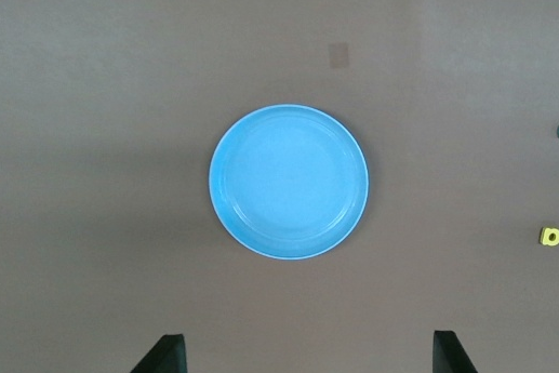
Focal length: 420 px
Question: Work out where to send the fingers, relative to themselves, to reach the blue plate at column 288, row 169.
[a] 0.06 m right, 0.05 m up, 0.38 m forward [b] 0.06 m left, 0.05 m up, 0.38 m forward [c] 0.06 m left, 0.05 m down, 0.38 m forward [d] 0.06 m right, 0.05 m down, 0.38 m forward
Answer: [b]

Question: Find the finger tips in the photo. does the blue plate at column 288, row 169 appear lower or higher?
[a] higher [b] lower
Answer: [a]

